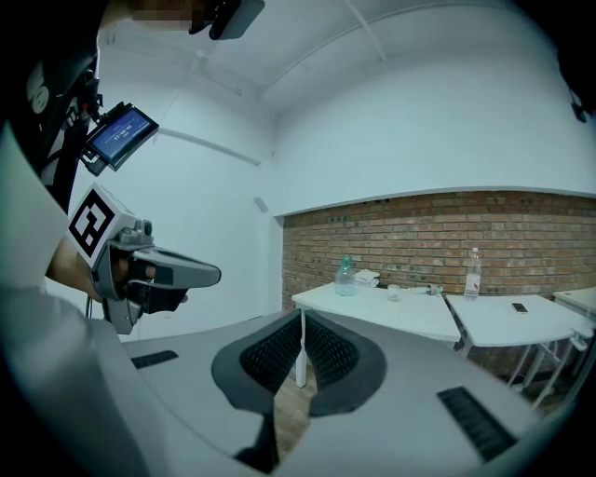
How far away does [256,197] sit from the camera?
4.495 ft

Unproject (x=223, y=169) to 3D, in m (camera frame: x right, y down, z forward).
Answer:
(-0.704, -0.661, 1.145)

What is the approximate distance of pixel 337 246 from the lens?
2.773ft

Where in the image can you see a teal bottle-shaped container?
[345, 277]

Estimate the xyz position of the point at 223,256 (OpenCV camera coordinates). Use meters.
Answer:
(-0.704, 0.157, 1.204)

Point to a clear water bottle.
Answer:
(473, 273)

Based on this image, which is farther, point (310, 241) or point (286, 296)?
point (286, 296)

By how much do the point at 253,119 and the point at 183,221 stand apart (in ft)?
4.222

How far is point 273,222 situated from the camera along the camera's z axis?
1432 millimetres

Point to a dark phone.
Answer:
[519,306]

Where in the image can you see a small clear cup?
(394, 293)

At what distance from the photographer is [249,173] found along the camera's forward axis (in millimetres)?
1301

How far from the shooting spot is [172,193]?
2.880 ft

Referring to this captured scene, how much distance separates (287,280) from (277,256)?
0.920 ft

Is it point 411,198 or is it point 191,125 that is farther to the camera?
point 191,125

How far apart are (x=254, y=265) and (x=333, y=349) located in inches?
55.72

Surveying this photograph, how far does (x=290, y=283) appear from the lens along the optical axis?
1298 mm

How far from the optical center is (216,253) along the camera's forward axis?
1167 mm

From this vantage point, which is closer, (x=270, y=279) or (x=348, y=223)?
(x=348, y=223)

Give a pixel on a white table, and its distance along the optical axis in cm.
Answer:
(399, 315), 37.2 cm

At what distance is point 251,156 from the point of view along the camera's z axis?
1277mm

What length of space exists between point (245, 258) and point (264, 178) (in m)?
0.849
